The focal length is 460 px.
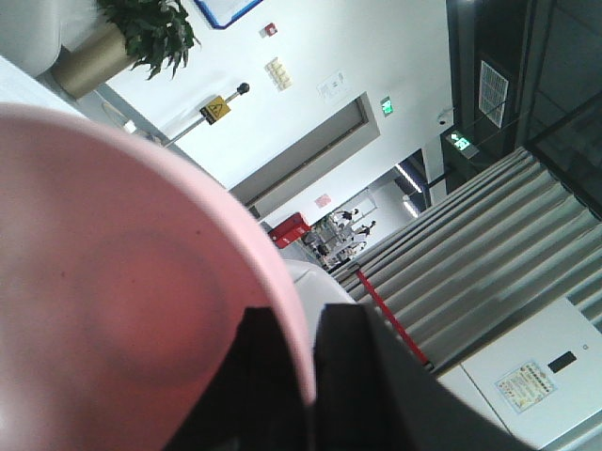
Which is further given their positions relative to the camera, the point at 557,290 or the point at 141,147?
the point at 557,290

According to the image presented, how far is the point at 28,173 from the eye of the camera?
124mm

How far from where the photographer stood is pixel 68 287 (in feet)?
0.49

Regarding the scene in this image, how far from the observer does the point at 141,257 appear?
151 mm

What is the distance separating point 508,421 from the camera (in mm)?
2617

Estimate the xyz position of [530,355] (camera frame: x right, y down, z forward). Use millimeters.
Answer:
(1345, 818, 2711)

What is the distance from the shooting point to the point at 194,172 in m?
0.11

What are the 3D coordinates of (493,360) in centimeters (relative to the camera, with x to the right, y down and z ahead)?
(115.6, 86.4, 276.8)

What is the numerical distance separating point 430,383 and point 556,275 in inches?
153.99

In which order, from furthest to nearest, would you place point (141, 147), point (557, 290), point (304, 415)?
point (557, 290)
point (141, 147)
point (304, 415)

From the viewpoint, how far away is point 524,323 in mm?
2794

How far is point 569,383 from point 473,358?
505mm

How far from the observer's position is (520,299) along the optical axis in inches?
137.79

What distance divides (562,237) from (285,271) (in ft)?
13.10

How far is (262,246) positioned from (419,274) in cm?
389.9

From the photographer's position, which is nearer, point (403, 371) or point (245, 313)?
point (403, 371)

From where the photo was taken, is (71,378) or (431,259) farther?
(431,259)

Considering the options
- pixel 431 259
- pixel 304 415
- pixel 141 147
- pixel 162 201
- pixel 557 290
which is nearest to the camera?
pixel 304 415

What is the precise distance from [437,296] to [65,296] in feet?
12.52

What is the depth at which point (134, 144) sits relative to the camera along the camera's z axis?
98mm

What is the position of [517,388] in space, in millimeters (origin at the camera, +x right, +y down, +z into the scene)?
(1252, 992, 2665)

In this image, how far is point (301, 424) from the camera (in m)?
0.07

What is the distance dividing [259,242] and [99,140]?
0.155 ft
